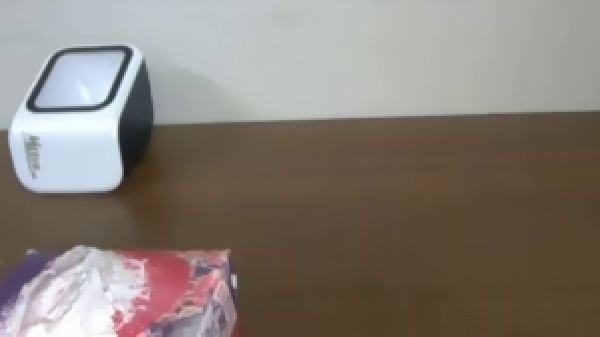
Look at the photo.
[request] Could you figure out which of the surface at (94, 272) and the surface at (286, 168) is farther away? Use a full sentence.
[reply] Of the surface at (94, 272) and the surface at (286, 168), the more remote from the camera is the surface at (286, 168).
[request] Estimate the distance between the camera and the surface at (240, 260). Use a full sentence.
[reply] The z-distance from the camera to the surface at (240, 260) is 0.436 m.
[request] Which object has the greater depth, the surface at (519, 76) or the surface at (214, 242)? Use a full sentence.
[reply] In this photo, of the surface at (519, 76) and the surface at (214, 242), the more distant one is the surface at (519, 76).
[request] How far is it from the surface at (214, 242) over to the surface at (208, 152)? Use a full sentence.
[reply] Taking depth into account, the surface at (214, 242) and the surface at (208, 152) are 0.149 m apart.
